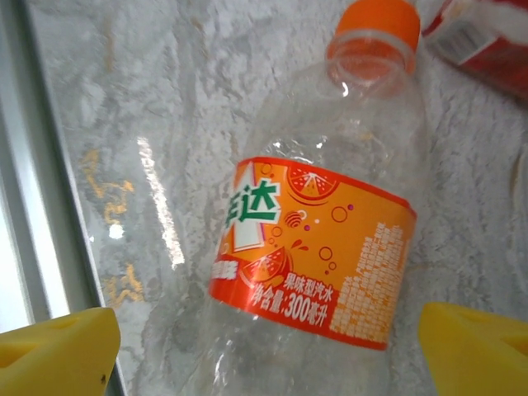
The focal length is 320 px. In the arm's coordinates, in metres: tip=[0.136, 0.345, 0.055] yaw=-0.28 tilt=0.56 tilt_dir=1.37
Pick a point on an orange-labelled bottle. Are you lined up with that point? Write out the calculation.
Orange-labelled bottle: pixel (318, 248)
Going straight down, the gripper lands at: (268, 320)
Error right in the image ≈ 0.014 m
Error up in the image ≈ 0.021 m
Image right, in the arm's axes = (cos(yaw), sin(yaw)) = (cos(-0.28), sin(-0.28)) = (0.961, -0.276)
Image up, in the arm's axes = (-sin(yaw), cos(yaw)) = (0.276, 0.961)
Move = error right × image right + error up × image up = 0.014 × (0.961, -0.276) + 0.021 × (0.276, 0.961) = (0.019, 0.016) m
Target = tip + move = (0.136, 0.345) + (0.019, 0.016) = (0.155, 0.361) m
Length of the move = √(0.019² + 0.016²) = 0.025 m
Lined up (within 0.02 m)? 0.025 ≥ 0.02, so no
